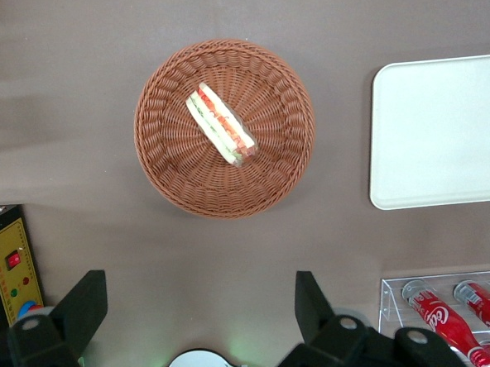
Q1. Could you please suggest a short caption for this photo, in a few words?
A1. Robot gripper above a tabletop with assorted items

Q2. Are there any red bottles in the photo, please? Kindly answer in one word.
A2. Yes

Q3. How far off is the basket at (180, 152) from the hand's fingertips, in centimeters? No need to be exact.
A3. 43 centimeters

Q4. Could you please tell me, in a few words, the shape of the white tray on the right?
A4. Rectangular with rounded corners

